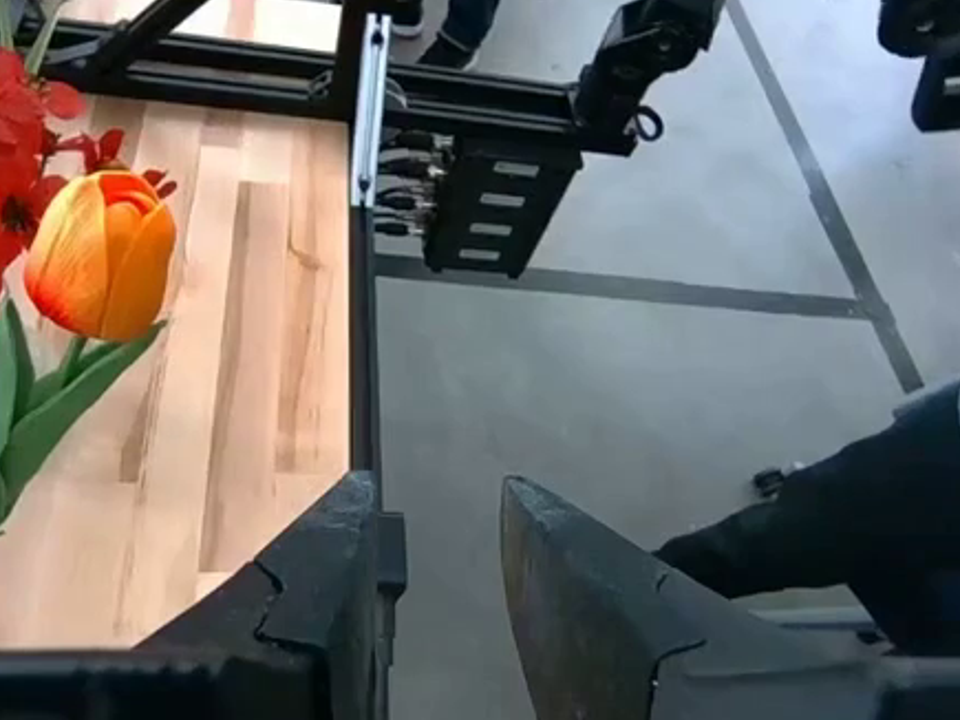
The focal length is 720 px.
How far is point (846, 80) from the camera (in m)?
2.725
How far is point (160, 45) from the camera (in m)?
0.660
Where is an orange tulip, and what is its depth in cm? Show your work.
Position in the image: (104, 239)
Edge pixels: (80, 331), (125, 172)
Apparent span = √((125 - 80)² + (331 - 172)²) = 165 px
True span ≈ 4.2 cm
Depth = focal length × true span / apparent span = 720 × 4.2 / 165 = 18.3 cm
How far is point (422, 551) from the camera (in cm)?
143.8
